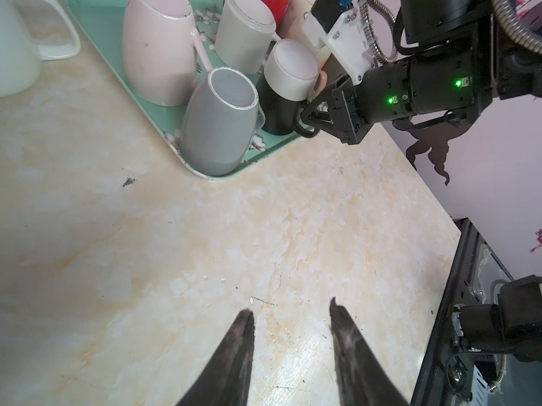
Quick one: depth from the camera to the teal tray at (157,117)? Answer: 29.8 cm
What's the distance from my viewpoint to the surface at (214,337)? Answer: 23.5 cm
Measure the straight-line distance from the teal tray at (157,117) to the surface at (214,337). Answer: 25.0 cm
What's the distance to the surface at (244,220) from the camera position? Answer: 29.8 cm
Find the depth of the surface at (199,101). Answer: 22.9 cm
